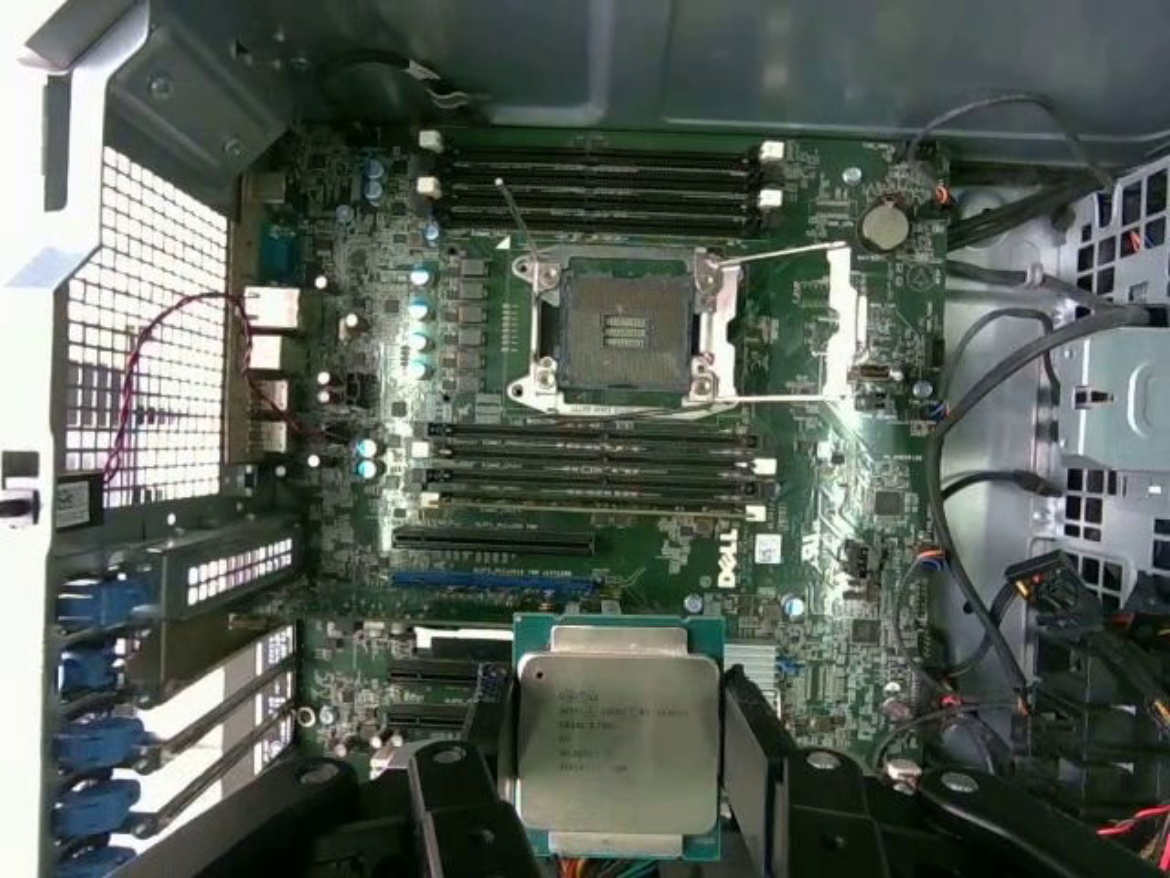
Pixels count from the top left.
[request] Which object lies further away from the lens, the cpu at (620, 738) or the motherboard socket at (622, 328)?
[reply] the motherboard socket
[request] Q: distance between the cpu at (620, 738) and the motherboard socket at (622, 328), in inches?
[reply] about 8.2 inches
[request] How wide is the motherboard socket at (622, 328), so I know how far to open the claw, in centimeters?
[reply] about 8.8 centimeters
